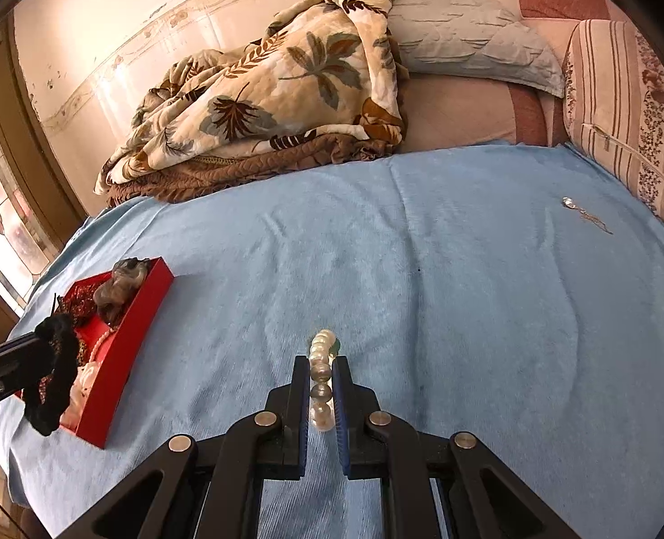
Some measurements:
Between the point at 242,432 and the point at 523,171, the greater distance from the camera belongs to the point at 523,171.
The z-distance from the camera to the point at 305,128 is 45.2 centimetres.
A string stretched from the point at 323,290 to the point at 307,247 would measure 7.1 centimetres.
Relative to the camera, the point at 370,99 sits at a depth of 41.8 centimetres.
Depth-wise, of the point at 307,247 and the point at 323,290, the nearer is the point at 323,290.
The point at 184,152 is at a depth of 46.0 centimetres.
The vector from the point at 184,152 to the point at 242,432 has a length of 55.3 centimetres.
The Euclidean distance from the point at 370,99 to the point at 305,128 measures 12.9 centimetres.
